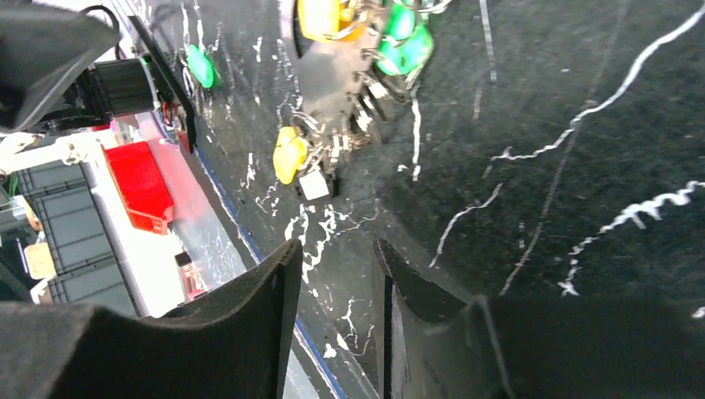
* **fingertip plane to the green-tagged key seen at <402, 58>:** 39 millimetres.
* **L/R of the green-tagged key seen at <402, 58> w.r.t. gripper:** Right.
